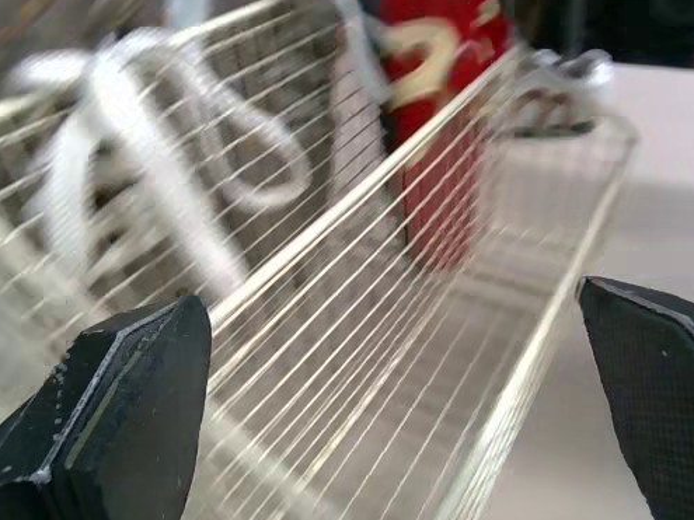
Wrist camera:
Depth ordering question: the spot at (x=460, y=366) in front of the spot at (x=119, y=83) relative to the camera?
no

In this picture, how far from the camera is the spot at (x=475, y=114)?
274 millimetres

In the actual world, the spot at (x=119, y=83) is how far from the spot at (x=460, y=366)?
222 millimetres

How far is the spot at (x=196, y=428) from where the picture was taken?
87 millimetres

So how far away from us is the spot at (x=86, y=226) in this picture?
157 millimetres

